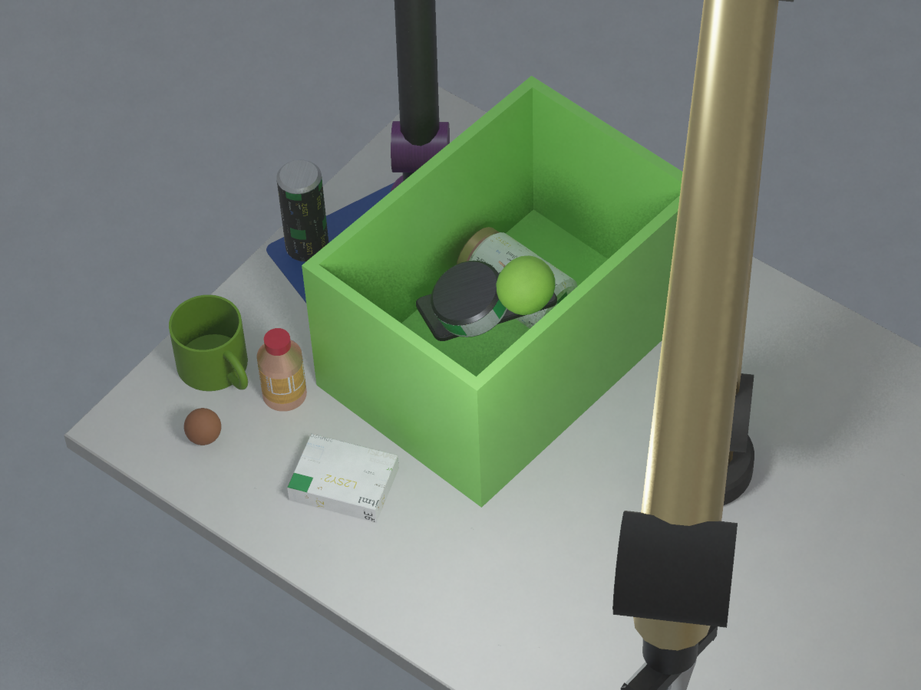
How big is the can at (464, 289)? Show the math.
Physical span ≈ 8.8 cm
Opposite edges: (458, 263), (476, 335)
Span in the image = √((476 - 458)² + (335 - 263)²) = 74 px
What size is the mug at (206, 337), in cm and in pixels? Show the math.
Physical span ≈ 11.3 cm
Opposite edges: (200, 295), (215, 390)
Span in the image = √((215 - 200)² + (390 - 295)²) = 96 px
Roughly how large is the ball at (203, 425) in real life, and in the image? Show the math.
Physical span ≈ 4.2 cm
Opposite edges: (203, 408), (203, 445)
Span in the image = 445 - 408 = 37 px
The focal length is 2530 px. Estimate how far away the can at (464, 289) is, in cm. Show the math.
Distance from the camera = focal length · physical span / span in the image = 2530 · 8.8 / 74 = 300.9 cm
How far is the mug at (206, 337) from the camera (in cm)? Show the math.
Distance from the camera = focal length · physical span / span in the image = 2530 · 11.3 / 96 = 297.8 cm
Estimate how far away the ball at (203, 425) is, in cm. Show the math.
Distance from the camera = focal length · physical span / span in the image = 2530 · 4.2 / 37 = 287.2 cm
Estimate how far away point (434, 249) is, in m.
2.959
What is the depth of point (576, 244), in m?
3.063
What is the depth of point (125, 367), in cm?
381.5
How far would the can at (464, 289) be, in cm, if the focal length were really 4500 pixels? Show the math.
Distance from the camera = focal length · physical span / span in the image = 4500 · 8.8 / 74 = 535.1 cm
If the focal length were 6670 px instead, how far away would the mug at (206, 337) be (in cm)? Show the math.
Distance from the camera = focal length · physical span / span in the image = 6670 · 11.3 / 96 = 785.1 cm
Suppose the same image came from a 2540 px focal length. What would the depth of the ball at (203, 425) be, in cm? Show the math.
Distance from the camera = focal length · physical span / span in the image = 2540 · 4.2 / 37 = 288.3 cm
